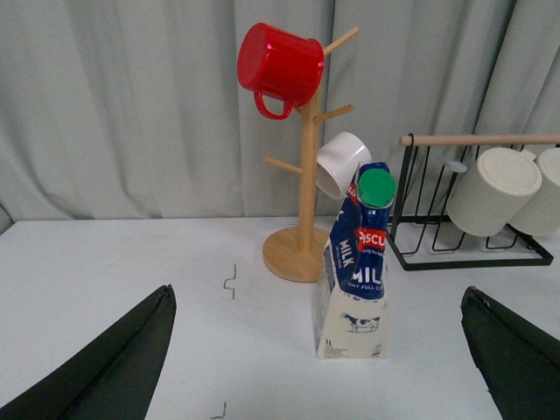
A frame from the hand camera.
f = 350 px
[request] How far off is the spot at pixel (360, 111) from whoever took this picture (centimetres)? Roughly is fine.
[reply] 50 cm
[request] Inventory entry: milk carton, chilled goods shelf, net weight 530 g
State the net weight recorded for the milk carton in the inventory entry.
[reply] The recorded net weight is 530 g.
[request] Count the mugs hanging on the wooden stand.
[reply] Two mugs
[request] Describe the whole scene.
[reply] A milk carton with a green cap stands on a white surface in front of a wooden mug tree holding a red mug and a white mug. To the right, a black wire rack with a wooden rail holds white cups. A pale curtain hangs behind everything, and dark gripper fingers show at the lower left and right.
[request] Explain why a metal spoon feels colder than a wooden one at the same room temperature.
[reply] Metal conducts heat away from your hand faster than wood does.
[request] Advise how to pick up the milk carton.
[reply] Grip its sides gently and keep it upright
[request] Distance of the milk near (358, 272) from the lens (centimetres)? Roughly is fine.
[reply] 29 cm
